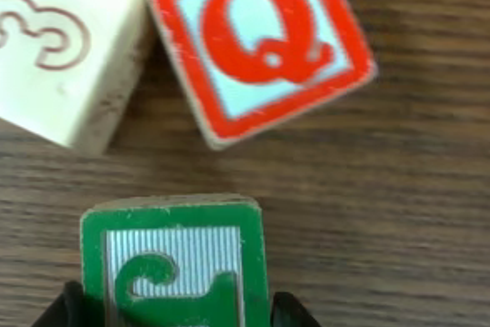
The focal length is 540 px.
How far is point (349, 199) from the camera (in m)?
0.12
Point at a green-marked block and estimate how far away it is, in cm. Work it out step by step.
Location: (174, 247)
Endpoints: (87, 298), (267, 291)
Size in pixels = sqrt((267 - 87)^2 + (298 - 291)^2) = 180 px
True size: about 2.9 cm
Distance = focal length * true size / size in pixels = 540 * 2.9 / 180 = 8.7 cm
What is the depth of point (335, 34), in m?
0.09
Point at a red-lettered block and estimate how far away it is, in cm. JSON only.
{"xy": [270, 54], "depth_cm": 9.0}
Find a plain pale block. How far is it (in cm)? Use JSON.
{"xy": [44, 44], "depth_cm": 9.1}
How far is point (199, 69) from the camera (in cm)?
9.0
